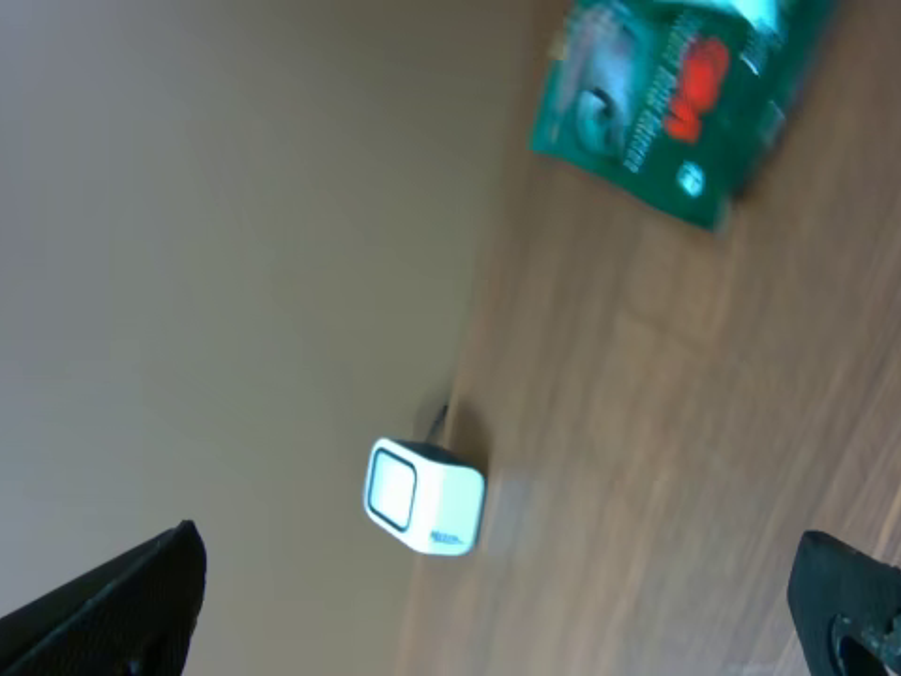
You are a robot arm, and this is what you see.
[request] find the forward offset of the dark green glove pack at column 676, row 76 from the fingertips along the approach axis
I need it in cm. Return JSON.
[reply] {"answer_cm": 35.0}
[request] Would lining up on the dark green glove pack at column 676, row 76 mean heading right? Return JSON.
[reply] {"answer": true}
